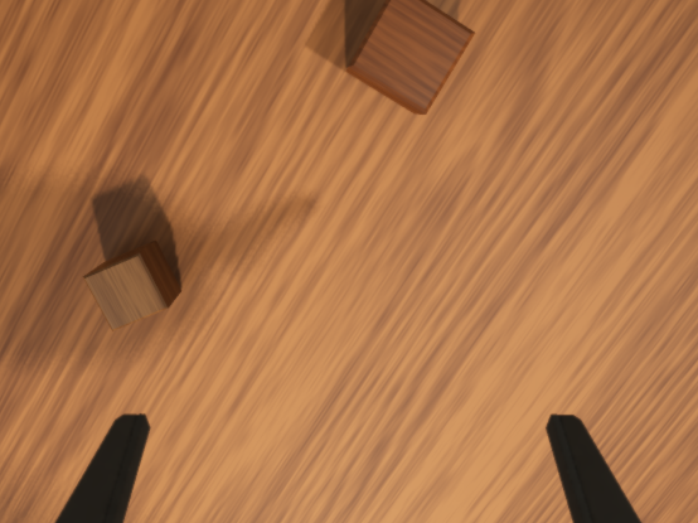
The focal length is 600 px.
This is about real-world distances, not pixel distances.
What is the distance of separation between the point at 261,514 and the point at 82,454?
0.082 metres

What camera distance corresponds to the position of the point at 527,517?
27.4 cm

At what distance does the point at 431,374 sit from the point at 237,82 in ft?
0.466

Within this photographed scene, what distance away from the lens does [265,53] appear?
0.220 m

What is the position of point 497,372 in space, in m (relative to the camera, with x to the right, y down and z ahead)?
(0.063, 0.047, 0.255)

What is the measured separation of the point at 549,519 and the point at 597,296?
0.106 meters

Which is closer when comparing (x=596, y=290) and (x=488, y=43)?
(x=488, y=43)

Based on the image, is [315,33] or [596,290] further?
[596,290]

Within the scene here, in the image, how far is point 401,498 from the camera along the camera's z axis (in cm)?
26.9

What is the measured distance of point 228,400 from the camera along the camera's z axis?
0.254 m

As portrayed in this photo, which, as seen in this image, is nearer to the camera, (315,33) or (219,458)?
(315,33)

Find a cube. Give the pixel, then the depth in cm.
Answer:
(410, 51), 19.2 cm

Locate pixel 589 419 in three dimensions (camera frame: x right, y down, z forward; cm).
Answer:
(10.4, 6.8, 26.2)

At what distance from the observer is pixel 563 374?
257 millimetres

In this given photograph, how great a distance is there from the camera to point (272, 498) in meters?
0.267

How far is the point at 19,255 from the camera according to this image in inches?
9.28

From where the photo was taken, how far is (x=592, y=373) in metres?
0.257

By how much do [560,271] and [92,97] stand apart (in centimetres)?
19.5
